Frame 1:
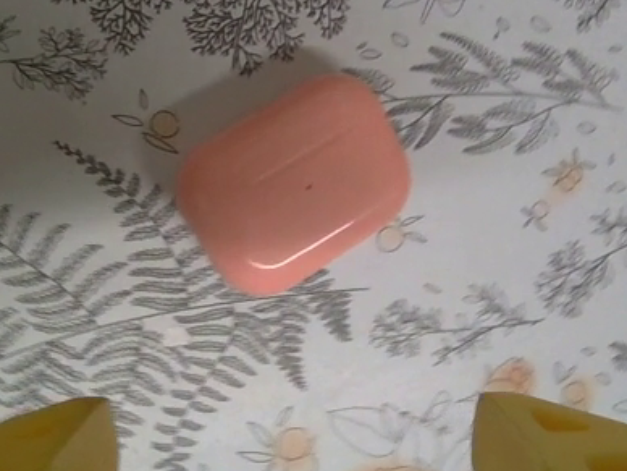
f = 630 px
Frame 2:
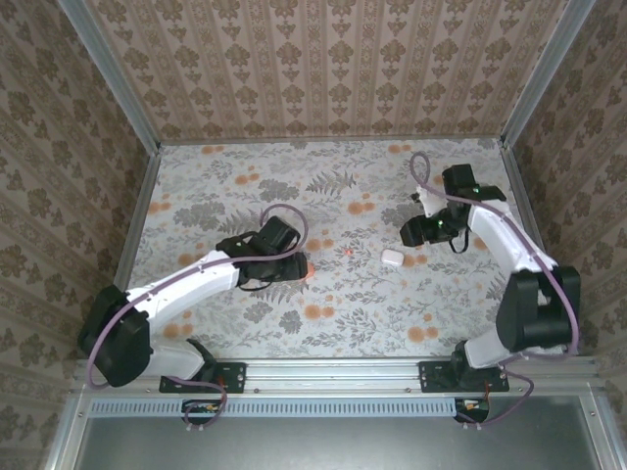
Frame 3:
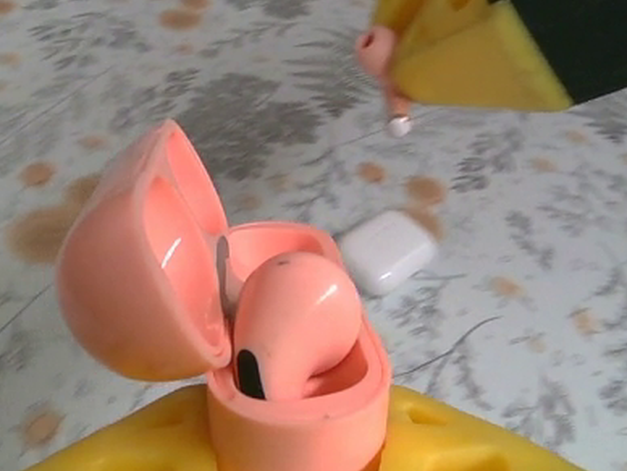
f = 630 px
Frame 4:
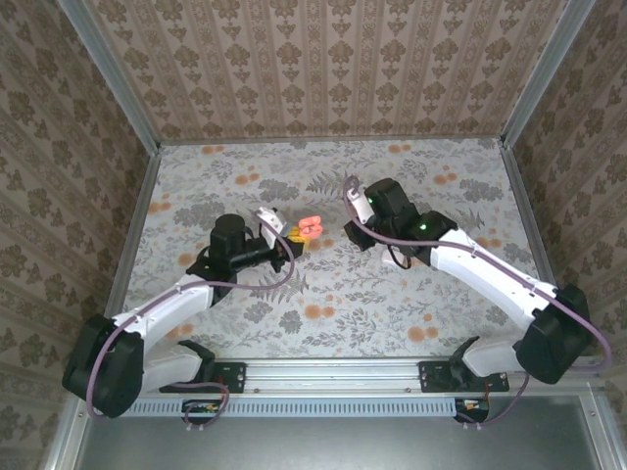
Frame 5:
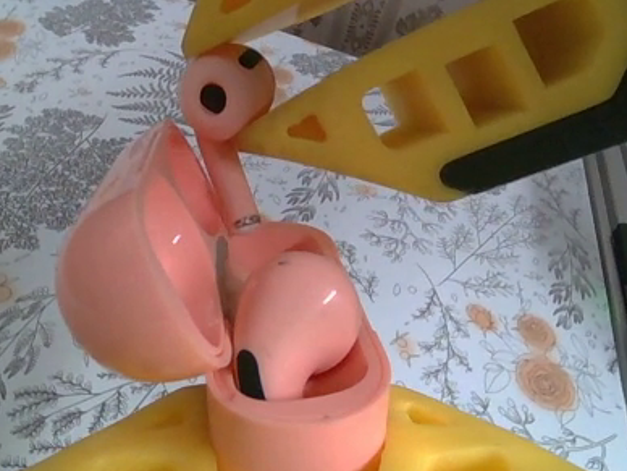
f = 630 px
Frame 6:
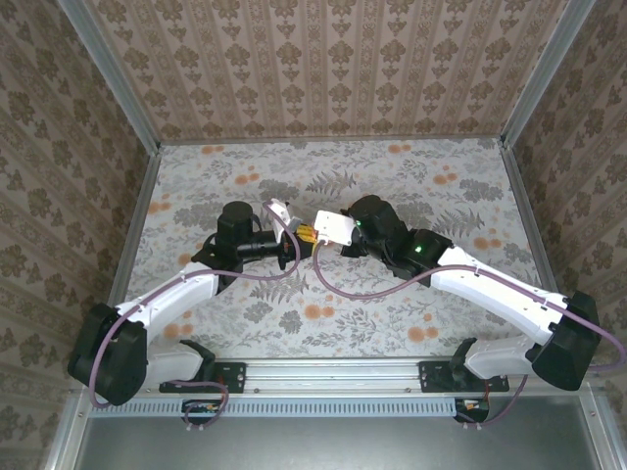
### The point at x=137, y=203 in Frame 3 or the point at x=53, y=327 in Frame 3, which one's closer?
The point at x=137, y=203 in Frame 3.

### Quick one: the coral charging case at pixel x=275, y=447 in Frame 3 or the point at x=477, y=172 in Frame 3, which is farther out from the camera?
The point at x=477, y=172 in Frame 3 is the more distant one.

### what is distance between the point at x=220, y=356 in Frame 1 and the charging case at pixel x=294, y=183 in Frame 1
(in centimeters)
Estimated: 5.6 cm.

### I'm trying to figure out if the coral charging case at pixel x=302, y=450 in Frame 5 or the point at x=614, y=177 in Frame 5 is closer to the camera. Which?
It's the coral charging case at pixel x=302, y=450 in Frame 5.

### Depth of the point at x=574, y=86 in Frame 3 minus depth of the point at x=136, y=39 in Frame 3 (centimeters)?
-38.5 cm, approximately.

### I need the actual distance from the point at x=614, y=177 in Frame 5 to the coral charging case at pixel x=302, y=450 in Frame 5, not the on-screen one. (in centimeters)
Somewhere around 62.3 cm.

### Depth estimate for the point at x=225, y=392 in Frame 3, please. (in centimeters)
Close to 6.8 cm.

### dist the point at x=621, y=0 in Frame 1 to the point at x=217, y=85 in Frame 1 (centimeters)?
Best guess: 13.5 cm.

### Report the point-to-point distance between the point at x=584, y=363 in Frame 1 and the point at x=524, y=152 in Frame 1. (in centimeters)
Around 7.5 cm.

